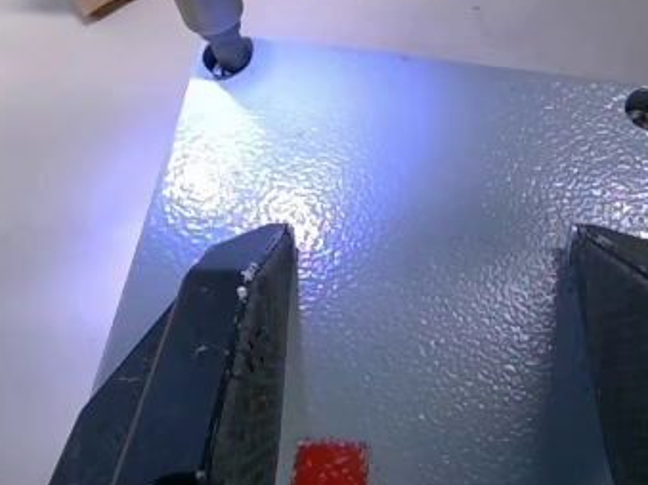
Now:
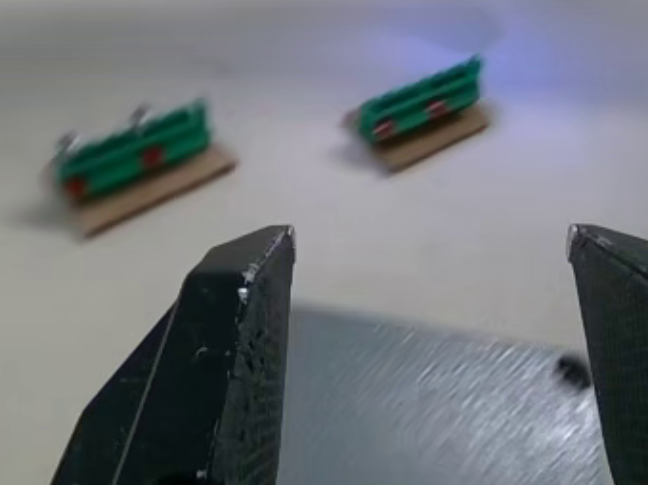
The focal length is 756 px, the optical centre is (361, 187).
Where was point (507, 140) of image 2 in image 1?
out of view
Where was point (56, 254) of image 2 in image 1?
[59, 41]
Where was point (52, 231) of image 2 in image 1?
[50, 15]
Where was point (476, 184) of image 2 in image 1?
out of view
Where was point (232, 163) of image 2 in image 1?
out of view
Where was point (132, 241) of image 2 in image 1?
[142, 21]
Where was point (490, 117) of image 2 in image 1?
out of view
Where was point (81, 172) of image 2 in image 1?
out of view
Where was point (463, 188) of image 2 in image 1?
out of view
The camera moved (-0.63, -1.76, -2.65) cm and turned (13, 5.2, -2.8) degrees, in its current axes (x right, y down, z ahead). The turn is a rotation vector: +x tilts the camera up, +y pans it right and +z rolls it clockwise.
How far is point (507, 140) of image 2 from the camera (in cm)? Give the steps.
Same point in image 1: out of view, so can't triangulate
Depth ≈ 26.0 cm
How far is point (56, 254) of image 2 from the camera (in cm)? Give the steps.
Same point in image 1: (59, 41)
Lens distortion: small
Without the rotation = (59, 41) rotated by (-13, -5.2, 2.8) degrees = (-13, 195)
Shift in x = -13 − 56 = -69 px
Pixels from centre = -13 − 361 = -374 px
Depth = (focal length × move right − pixels from centre × move ahead) / shift = (756 × (-0.63) − (-374) × (-2.65)) / (-69) = (-476.28 − 991.1) / (-69) = -1467.38 / (-69) = 21.3 cm
